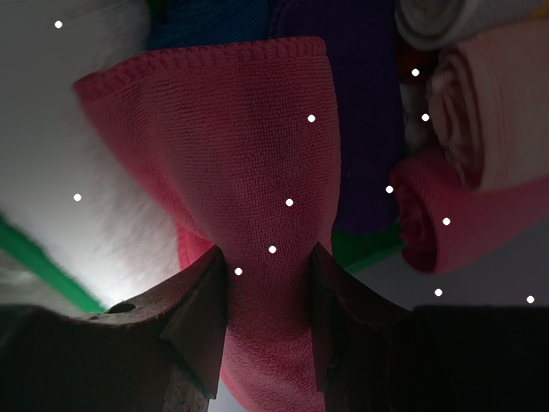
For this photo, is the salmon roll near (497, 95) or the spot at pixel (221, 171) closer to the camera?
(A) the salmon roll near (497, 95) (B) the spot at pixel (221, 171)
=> B
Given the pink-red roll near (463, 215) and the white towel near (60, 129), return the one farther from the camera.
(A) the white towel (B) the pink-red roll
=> B
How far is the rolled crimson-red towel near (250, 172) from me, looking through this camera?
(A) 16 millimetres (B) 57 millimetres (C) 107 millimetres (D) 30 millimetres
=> C
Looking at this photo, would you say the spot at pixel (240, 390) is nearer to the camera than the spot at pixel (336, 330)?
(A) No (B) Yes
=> A
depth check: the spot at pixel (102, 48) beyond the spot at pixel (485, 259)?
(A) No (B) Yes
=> A
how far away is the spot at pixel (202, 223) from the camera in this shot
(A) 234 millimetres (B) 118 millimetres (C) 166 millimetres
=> B
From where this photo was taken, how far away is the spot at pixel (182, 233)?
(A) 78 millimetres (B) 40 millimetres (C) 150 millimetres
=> C
